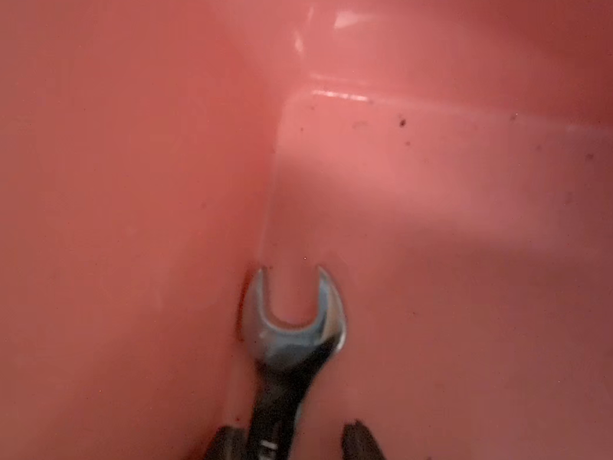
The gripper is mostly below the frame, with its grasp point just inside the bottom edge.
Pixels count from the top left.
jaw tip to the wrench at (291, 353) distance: 2.2 cm
